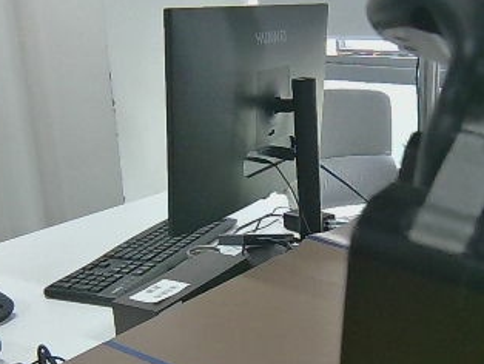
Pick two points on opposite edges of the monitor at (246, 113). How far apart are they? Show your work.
Actual size ≈ 31.6 cm
Edges: (244, 7), (249, 204)
Size in pixels = √((249 − 244)² + (204 − 7)²) = 197 px
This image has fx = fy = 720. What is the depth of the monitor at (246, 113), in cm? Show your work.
Distance = focal length × actual size / size in pixels = 720 × 31.6 / 197 = 115.5 cm
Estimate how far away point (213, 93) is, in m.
1.04
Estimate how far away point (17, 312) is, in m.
1.12
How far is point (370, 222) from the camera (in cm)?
17.3
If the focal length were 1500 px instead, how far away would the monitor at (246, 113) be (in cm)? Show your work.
Distance = focal length × actual size / size in pixels = 1500 × 31.6 / 197 = 240.6 cm
